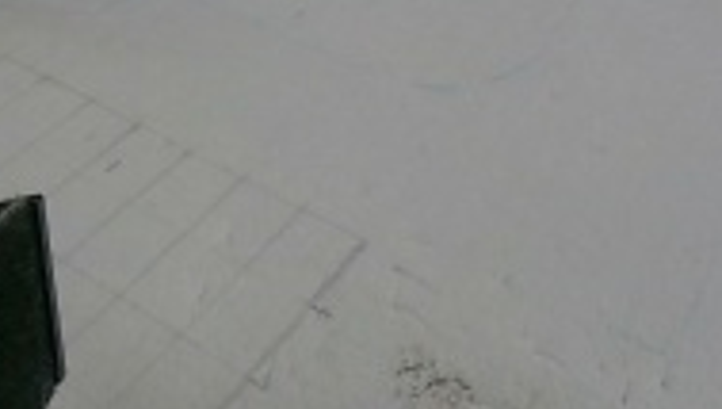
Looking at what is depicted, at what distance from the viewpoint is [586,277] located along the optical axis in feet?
0.670

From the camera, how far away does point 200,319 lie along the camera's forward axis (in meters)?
0.192

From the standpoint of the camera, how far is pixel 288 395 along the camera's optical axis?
0.588ft

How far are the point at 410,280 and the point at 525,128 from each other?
0.219 feet

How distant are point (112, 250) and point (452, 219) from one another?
0.087m

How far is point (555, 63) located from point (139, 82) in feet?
0.423

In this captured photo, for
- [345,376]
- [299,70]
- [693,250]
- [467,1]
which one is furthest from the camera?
[467,1]

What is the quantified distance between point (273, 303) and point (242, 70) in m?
0.090

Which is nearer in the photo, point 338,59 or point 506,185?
point 506,185

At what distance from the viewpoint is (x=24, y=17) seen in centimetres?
27.3

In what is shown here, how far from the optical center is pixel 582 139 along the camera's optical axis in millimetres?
239

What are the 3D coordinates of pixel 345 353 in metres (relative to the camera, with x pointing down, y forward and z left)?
(0.033, 0.187, 0.004)

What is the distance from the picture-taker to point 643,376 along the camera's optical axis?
18.6 cm

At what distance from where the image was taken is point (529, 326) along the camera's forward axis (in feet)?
0.635

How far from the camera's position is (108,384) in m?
0.180

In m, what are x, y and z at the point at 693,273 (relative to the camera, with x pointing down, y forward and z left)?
(0.017, 0.206, -0.081)

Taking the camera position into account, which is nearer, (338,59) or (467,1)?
(338,59)

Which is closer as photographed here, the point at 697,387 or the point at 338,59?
the point at 697,387

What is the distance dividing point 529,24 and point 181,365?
0.163 m

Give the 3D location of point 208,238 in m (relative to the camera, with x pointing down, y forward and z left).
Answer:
(0.009, 0.209, 0.039)

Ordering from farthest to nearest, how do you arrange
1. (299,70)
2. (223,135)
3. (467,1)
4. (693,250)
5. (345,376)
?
(467,1)
(299,70)
(223,135)
(693,250)
(345,376)

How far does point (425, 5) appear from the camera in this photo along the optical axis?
28.3cm

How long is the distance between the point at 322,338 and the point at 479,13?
0.458ft
